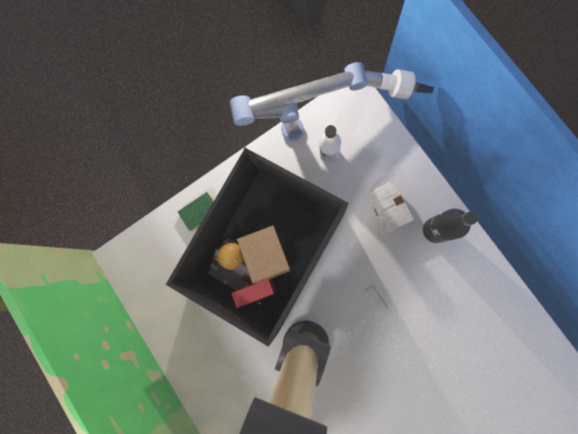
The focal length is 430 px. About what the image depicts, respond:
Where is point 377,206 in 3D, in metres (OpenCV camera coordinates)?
(0.251, -0.029, 1.207)

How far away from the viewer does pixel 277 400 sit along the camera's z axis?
0.674m

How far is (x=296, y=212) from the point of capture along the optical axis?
50.52 inches

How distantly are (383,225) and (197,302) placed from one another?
556 millimetres

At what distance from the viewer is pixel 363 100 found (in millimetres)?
1310

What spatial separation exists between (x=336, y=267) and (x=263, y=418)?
2.351ft

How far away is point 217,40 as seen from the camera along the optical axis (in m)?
2.196

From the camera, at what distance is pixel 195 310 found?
1277mm

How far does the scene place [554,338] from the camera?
1185 mm

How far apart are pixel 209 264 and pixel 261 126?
3.377 ft

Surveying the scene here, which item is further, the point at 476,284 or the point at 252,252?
the point at 476,284

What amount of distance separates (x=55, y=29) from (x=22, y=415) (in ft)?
6.432

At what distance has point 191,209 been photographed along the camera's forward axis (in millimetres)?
1282

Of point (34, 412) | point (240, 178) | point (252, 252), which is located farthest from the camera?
point (34, 412)

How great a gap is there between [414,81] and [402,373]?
810mm

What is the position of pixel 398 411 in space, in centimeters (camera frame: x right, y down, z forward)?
(30.6, 54.3, 119.6)

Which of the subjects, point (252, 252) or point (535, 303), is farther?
point (535, 303)

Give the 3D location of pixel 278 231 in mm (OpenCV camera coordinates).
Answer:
(-31, 45, 1281)

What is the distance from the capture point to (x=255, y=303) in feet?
4.139

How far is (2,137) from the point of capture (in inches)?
87.85

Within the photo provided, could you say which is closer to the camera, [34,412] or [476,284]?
[476,284]

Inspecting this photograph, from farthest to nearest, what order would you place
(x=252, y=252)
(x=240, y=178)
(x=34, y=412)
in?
(x=34, y=412), (x=240, y=178), (x=252, y=252)

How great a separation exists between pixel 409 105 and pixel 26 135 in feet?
6.308
